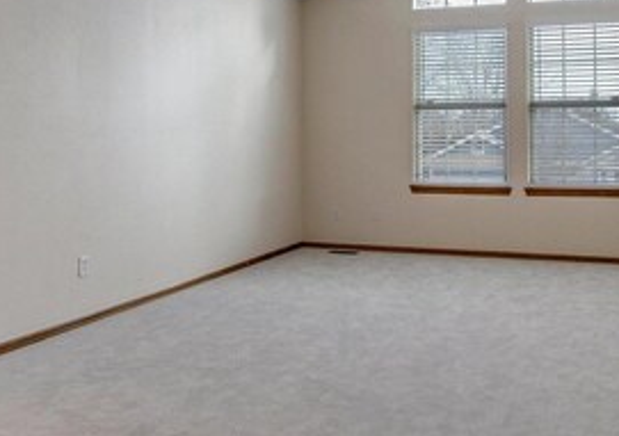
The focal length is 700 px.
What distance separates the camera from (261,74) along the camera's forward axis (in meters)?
6.52

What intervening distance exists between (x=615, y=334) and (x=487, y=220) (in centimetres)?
271

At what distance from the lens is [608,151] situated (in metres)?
5.98

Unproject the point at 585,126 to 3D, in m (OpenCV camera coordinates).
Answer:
(2.51, -0.83, 6.04)

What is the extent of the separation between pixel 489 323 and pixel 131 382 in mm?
2045

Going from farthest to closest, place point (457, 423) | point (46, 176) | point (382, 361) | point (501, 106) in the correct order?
1. point (501, 106)
2. point (46, 176)
3. point (382, 361)
4. point (457, 423)

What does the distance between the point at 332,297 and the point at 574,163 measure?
8.81ft

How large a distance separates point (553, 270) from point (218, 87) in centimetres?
319

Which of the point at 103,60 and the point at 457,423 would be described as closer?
the point at 457,423

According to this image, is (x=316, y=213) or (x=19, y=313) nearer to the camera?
(x=19, y=313)

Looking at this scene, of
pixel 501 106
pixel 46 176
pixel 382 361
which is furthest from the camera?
pixel 501 106

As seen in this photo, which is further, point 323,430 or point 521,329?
point 521,329

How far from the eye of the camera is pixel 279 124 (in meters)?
6.89

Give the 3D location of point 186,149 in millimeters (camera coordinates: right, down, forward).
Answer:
(-916, -545, 5571)

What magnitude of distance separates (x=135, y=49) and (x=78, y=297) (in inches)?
66.7

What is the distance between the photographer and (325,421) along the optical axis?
2889 millimetres

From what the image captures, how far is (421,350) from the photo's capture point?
3763 mm

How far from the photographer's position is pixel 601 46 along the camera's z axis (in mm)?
5900

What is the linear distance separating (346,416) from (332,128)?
4573 millimetres

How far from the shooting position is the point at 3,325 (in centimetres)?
411

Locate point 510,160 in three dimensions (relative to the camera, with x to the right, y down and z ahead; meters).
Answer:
(1.89, -0.54, 6.37)

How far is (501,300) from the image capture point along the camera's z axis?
478 centimetres

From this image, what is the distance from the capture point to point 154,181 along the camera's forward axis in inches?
207
